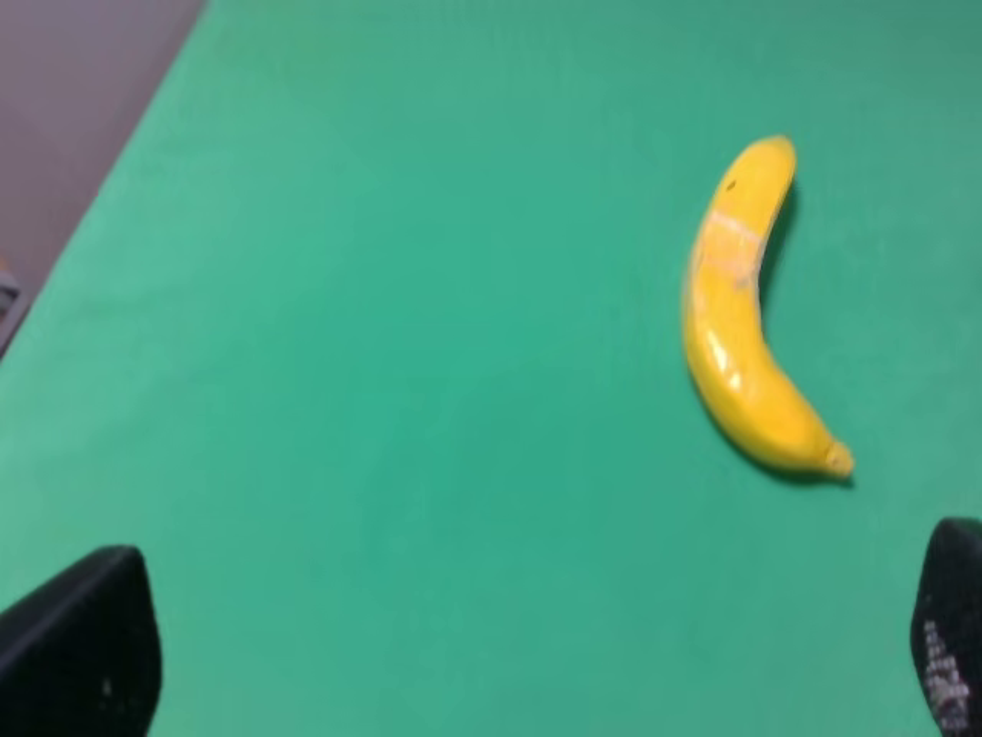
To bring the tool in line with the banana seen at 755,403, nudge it right.
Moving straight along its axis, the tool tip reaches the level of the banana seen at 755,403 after 9.6 inches.
